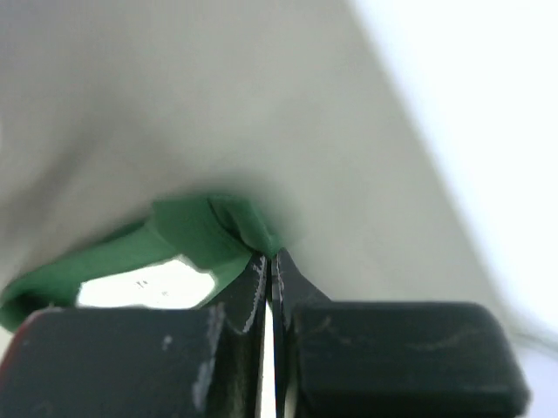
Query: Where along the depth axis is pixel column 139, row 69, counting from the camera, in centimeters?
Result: 30.1 centimeters.
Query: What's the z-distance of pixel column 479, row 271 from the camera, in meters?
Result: Roughly 0.654 meters from the viewpoint.
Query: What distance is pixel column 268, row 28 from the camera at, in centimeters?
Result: Around 35.6 centimeters.
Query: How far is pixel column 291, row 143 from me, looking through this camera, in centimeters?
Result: About 39.2 centimeters from the camera.
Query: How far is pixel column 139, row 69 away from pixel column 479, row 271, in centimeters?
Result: They're about 66.4 centimeters apart.
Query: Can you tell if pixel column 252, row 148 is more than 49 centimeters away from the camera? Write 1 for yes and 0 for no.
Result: 0
